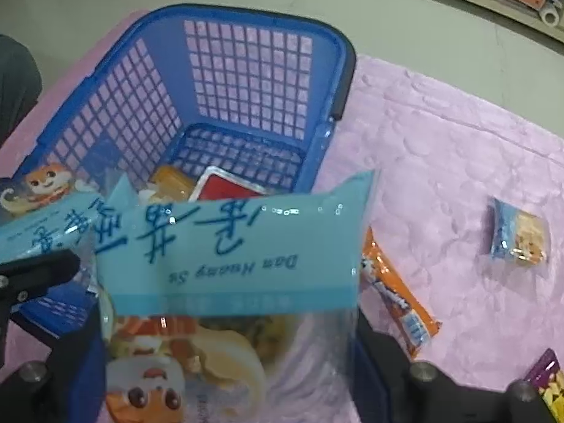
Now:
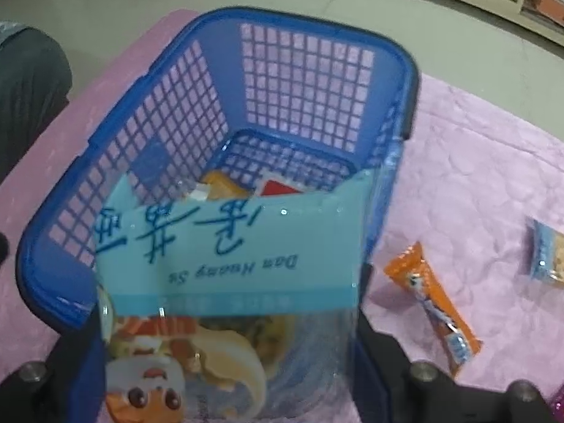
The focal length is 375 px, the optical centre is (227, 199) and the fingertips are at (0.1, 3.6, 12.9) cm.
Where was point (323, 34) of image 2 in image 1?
[263, 25]
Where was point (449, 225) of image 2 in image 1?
[405, 208]
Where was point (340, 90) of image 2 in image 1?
[284, 78]
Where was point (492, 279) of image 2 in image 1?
[451, 260]
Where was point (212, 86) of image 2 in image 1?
[161, 82]
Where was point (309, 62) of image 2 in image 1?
[253, 53]
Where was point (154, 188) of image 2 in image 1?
[106, 183]
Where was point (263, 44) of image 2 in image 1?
[207, 38]
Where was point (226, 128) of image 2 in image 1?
[178, 122]
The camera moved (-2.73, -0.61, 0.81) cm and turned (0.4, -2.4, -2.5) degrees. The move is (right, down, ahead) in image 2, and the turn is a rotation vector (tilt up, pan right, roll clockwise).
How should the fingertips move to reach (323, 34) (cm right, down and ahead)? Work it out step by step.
Match in image 1: (263, 25)
Lens distortion: too large to triangulate
Depth by eye ~ 25.0 cm
Right of the camera ~ 7.0 cm
Down from the camera ~ -12.1 cm
From the fingertips = (right, down, depth) - fingertips = (7.0, -12.1, 25.0) - (0.1, 3.6, 12.9) = (6.9, -15.7, 12.1) cm
Between the fingers? no
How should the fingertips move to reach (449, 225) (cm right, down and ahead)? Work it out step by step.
Match in image 1: (405, 208)
Lens distortion: too large to triangulate
Depth by eye ~ 28.2 cm
Right of the camera ~ 19.1 cm
Down from the camera ~ 2.2 cm
From the fingertips = (right, down, depth) - fingertips = (19.1, 2.2, 28.2) - (0.1, 3.6, 12.9) = (19.0, -1.4, 15.3) cm
Between the fingers? no
